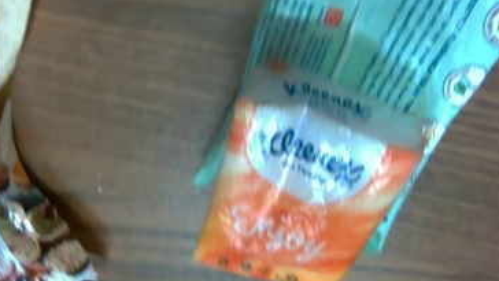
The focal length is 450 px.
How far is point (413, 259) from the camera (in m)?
0.188
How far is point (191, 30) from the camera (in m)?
0.167
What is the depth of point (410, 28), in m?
0.123
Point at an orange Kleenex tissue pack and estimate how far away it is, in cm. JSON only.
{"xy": [322, 159], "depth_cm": 12.2}
